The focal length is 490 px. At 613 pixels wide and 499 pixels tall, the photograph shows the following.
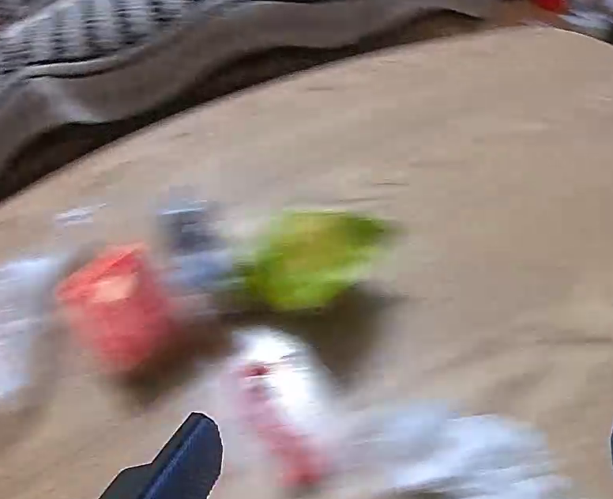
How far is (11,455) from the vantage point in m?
0.236

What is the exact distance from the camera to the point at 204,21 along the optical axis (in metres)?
0.800

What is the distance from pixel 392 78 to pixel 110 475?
0.428 metres

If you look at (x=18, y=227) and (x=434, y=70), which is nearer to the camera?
(x=18, y=227)

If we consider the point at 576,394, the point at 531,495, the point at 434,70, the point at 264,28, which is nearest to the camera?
the point at 531,495

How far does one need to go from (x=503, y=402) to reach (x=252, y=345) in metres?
0.139

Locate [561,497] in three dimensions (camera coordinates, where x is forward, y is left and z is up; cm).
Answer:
(17.7, -11.1, -11.4)

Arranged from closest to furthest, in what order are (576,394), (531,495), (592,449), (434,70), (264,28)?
(531,495)
(592,449)
(576,394)
(434,70)
(264,28)

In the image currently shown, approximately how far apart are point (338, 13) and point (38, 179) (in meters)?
0.652

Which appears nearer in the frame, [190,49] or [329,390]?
[329,390]

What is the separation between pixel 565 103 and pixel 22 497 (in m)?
0.541

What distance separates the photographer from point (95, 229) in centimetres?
36.5

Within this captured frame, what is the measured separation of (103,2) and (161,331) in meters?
0.853

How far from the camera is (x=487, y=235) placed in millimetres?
301

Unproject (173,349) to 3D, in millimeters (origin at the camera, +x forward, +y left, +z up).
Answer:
(272, 79, -56)

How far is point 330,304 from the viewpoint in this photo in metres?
0.280

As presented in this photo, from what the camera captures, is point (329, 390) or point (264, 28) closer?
point (329, 390)

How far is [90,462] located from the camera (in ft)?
0.754

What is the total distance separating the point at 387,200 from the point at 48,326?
255mm

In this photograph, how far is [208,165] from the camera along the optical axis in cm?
40.1

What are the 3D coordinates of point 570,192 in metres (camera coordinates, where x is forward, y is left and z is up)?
(0.320, -0.193, 0.045)

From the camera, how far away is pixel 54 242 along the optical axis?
0.365 meters

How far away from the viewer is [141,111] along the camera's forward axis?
841 millimetres
